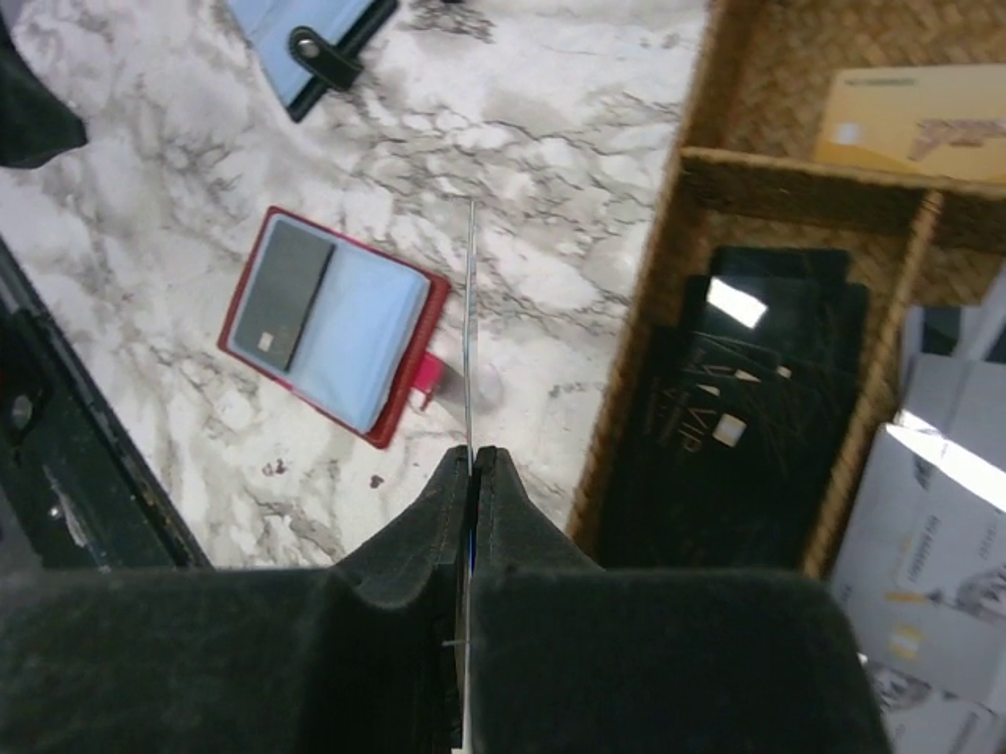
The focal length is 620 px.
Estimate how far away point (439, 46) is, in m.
0.357
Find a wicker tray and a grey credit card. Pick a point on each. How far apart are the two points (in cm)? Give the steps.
Wicker tray: at (923, 239), depth ≈ 18.4 cm
Grey credit card: at (285, 283), depth ≈ 38.8 cm
Offset in the image plane ≈ 26.7 cm
Depth offset = 38.8 − 18.4 = 20.4 cm
Distance = √(offset in the image plane² + depth offset²) = √(26.7² + 20.4²) = 33.6 cm
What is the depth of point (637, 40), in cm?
30.0
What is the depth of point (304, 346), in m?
0.378
